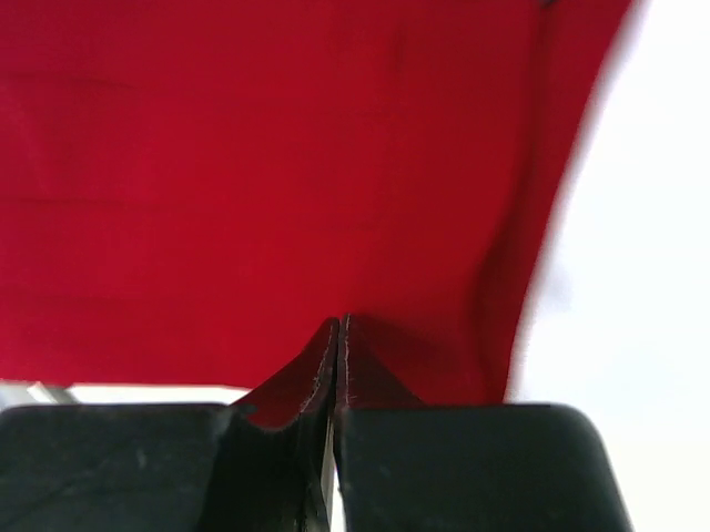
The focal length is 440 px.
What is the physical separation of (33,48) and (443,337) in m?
0.192

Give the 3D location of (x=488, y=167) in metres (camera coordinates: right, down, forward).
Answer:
(0.045, -0.035, 0.149)

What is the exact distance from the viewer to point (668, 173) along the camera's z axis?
128 mm

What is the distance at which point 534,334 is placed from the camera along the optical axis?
16.2cm

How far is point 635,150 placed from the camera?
0.130 metres

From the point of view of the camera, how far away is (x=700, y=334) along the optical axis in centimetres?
13.8

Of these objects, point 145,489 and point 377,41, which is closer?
point 145,489

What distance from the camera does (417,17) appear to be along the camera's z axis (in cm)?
13.8

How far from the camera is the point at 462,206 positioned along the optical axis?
0.510 feet

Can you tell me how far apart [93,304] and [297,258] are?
0.333ft

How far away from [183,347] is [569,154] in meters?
0.176

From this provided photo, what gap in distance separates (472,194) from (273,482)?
0.126m

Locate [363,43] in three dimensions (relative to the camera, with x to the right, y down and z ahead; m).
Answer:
(0.002, -0.076, 0.146)

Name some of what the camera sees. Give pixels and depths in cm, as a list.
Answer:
- red cloth (277, 166): 16.8 cm

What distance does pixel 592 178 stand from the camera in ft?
0.453

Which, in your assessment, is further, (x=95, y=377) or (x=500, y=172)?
(x=95, y=377)

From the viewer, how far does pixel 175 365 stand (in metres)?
0.202
